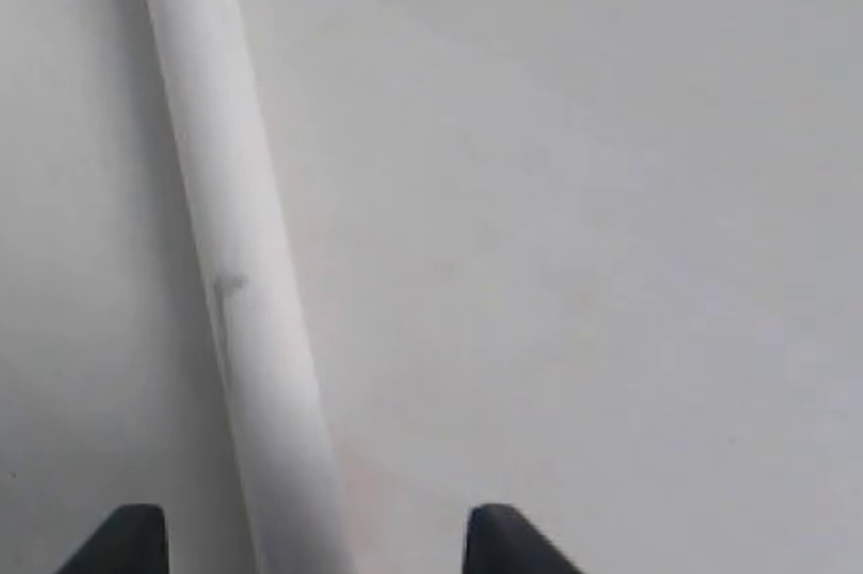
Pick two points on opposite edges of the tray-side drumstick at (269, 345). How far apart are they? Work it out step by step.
True size: about 1.4 cm
Edge pixels: (217, 356), (306, 339)
Apparent size = sqrt((306 - 217)^2 + (356 - 339)^2) = 91 px
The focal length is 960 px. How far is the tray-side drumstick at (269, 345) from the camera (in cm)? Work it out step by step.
Depth = focal length * true size / apparent size = 960 * 1.4 / 91 = 14.8 cm
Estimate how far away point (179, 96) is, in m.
0.160
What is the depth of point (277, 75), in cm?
16.0
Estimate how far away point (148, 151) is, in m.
0.159
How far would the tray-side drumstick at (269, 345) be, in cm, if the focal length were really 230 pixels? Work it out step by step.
Depth = focal length * true size / apparent size = 230 * 1.4 / 91 = 3.5 cm
